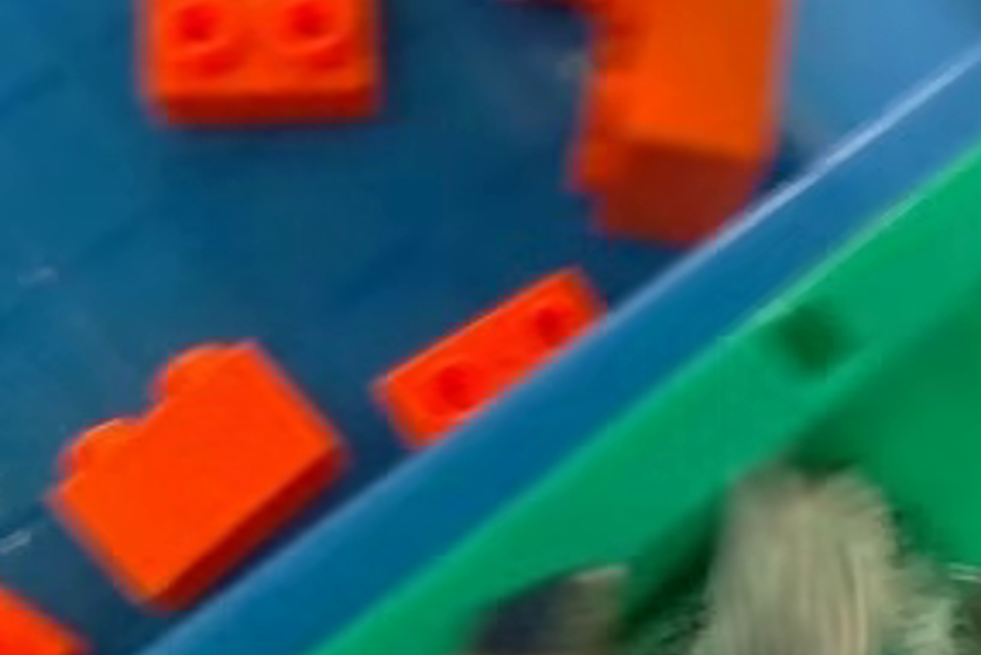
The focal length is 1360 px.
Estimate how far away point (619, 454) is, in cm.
12.2
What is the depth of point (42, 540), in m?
0.186
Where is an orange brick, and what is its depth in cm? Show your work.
Pixel: (495, 348)
Endpoints: (393, 418), (591, 294)
Size in pixels = √((591 − 393)² + (418 − 294)²) = 234 px
True size ≈ 3.1 cm
Distance from the camera = focal length × true size / size in pixels = 1360 × 3.1 / 234 = 18.0 cm
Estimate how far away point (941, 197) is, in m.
0.131
